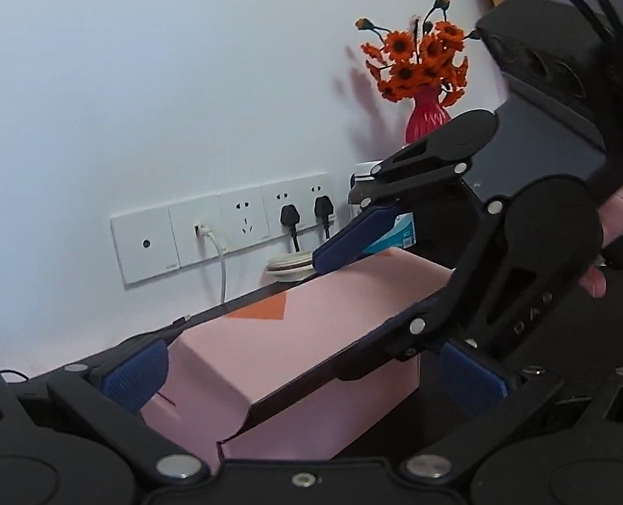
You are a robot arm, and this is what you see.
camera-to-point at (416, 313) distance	17.8cm
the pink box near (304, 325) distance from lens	19.9cm
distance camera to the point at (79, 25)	45.1cm
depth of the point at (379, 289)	22.8cm
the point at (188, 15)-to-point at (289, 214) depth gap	13.8cm
